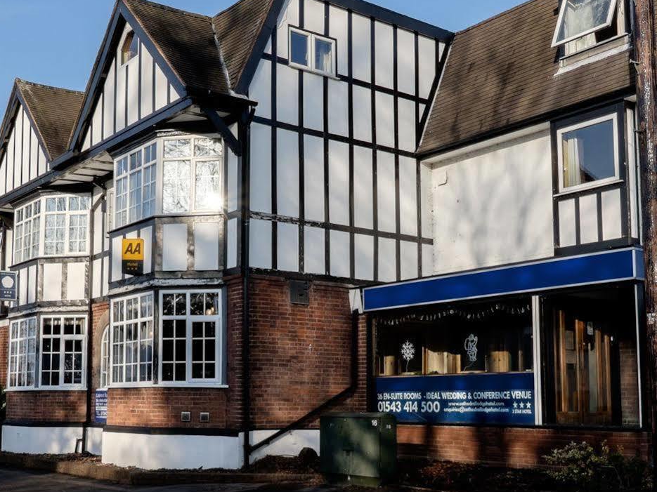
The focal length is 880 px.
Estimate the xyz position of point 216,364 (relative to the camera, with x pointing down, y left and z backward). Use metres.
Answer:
(2.43, 2.30, -17.89)

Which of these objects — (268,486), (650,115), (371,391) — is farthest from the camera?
(371,391)

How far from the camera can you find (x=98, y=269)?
22.9 meters

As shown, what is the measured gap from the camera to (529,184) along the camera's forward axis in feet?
63.7

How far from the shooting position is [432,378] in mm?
17945

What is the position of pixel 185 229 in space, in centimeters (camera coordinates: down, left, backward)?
(-35, 299, -1845)

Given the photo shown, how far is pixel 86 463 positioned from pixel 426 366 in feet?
25.4

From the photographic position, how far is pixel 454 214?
21250 mm

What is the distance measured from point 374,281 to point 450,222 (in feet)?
8.57

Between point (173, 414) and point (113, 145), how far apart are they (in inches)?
256

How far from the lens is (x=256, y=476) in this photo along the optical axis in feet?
53.5

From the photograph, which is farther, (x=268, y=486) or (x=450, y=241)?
(x=450, y=241)

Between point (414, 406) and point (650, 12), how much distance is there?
9.29m

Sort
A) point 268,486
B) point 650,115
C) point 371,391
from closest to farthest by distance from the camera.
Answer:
1. point 650,115
2. point 268,486
3. point 371,391

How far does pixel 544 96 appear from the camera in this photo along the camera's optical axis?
1920 cm

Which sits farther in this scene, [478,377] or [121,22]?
[121,22]

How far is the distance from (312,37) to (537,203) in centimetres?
611

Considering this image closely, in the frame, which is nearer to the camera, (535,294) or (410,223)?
(535,294)

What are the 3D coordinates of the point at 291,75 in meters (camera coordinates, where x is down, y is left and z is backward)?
(-3.68, 0.82, -19.61)

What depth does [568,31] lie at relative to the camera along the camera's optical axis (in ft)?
64.6

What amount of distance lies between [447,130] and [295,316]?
6.09 meters

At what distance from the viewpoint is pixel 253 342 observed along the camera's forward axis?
17677mm

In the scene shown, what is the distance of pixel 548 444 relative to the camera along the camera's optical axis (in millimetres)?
15386
